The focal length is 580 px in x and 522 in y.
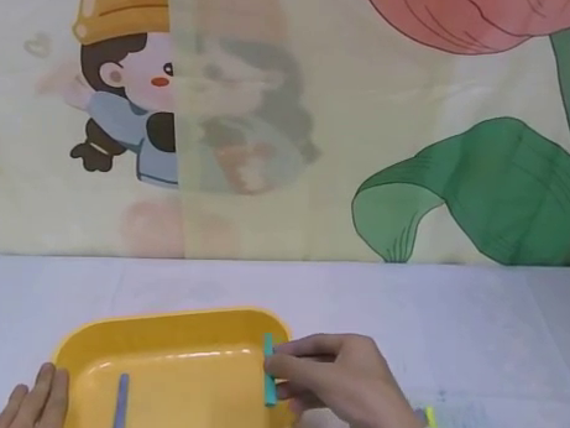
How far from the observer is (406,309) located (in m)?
0.76

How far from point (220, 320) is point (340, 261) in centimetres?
23.8

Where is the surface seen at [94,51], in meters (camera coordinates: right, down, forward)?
(-0.197, -0.185, 0.577)

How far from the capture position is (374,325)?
730 millimetres

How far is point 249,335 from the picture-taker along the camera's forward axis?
2.082 feet

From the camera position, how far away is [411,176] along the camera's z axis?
0.69m

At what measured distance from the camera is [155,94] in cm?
60.7

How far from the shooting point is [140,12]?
53.8 cm

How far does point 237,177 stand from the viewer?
0.69 meters

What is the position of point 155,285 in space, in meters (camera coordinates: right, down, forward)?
(-0.169, 0.102, 0.775)

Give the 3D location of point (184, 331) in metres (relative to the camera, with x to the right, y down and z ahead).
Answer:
(-0.106, 0.136, 0.629)

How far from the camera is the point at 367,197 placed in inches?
27.95

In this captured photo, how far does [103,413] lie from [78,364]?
0.06 m

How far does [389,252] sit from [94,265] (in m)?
0.40

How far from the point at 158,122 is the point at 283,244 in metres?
0.26

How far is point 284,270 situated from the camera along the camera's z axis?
804mm
